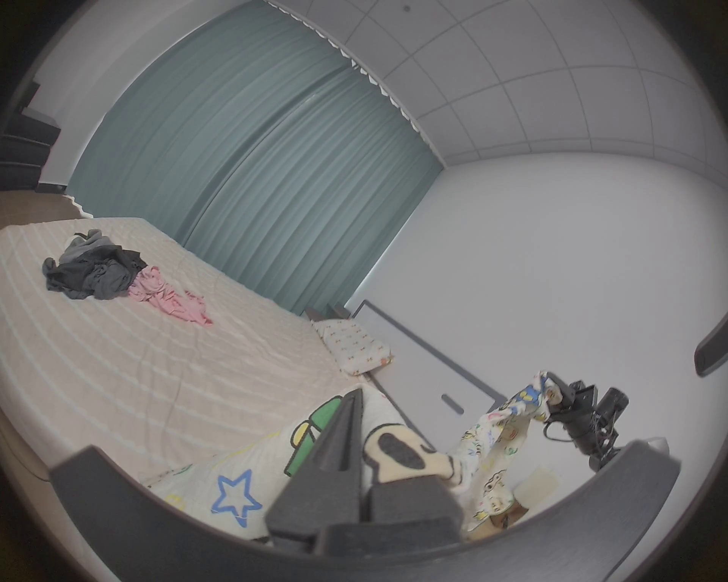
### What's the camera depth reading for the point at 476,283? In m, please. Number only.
1.19

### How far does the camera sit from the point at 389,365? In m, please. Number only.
1.32

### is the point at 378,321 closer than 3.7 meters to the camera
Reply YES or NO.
YES

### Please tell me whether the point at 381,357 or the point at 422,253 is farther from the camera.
point at 422,253

